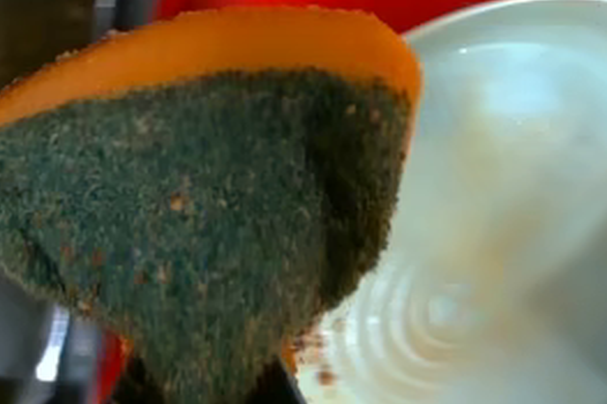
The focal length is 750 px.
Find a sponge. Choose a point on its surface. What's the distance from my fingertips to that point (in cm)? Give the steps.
Where the fingertips would meet: pixel (205, 375), depth ≈ 9.5 cm
Sponge: pixel (208, 213), depth ≈ 7.9 cm
Ahead = object depth - fingertip depth = 7.9 - 9.5 = -1.6 cm
Right of the fingertips ≈ 0.1 cm
Down from the fingertips ≈ -2.3 cm
Straight-line distance = sqrt(ahead^2 + right^2 + down^2) = sqrt((-1.6)^2 + 0.1^2 + (-2.3)^2) = 2.8 cm
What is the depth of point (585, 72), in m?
0.212
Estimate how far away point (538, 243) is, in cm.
22.8
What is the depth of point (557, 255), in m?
0.230
